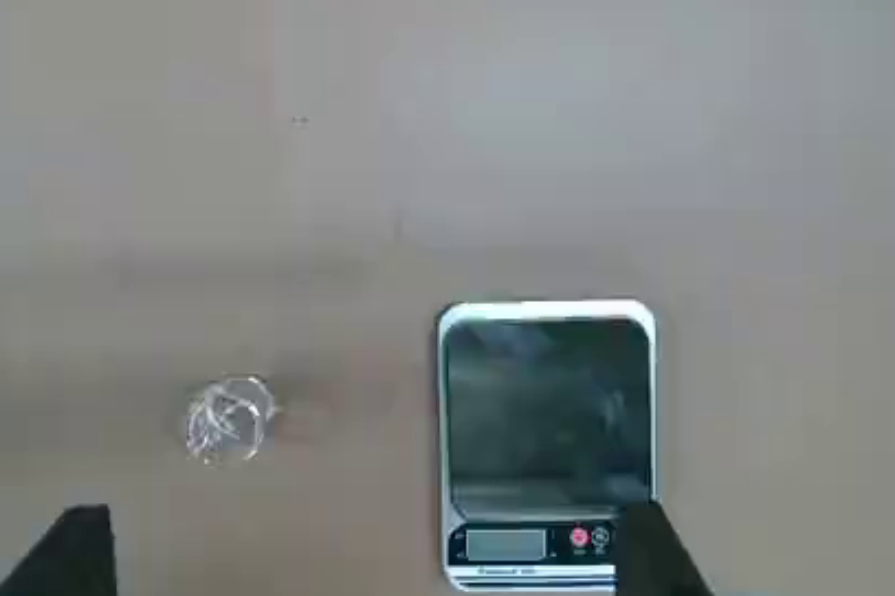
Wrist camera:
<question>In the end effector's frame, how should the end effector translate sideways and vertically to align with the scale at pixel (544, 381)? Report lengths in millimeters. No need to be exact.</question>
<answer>91 mm right, then 109 mm down</answer>
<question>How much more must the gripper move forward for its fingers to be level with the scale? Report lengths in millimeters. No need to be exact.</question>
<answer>around 405 mm</answer>
